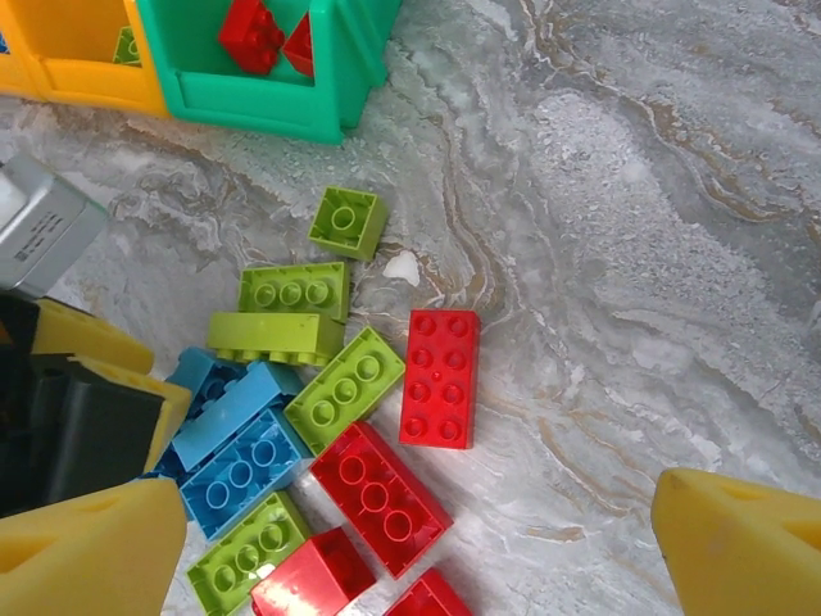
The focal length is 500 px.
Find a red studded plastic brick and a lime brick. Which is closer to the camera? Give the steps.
Red studded plastic brick: pixel (398, 516), depth: about 22.3 cm
Lime brick: pixel (347, 392), depth: about 25.5 cm
Depths: 22.3 < 25.5
Closer: red studded plastic brick
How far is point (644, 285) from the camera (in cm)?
23.5
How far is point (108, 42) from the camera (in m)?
0.37
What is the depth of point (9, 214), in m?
0.16
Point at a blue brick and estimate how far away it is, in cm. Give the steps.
Pixel: (266, 456)
Edge pixels: (196, 520), (293, 432)
Span in pixels = sqrt((293 - 196)^2 + (520 - 432)^2) = 131 px
True span: about 6.6 cm
Depth = focal length * true span / span in pixels = 500 * 6.6 / 131 = 25.2 cm
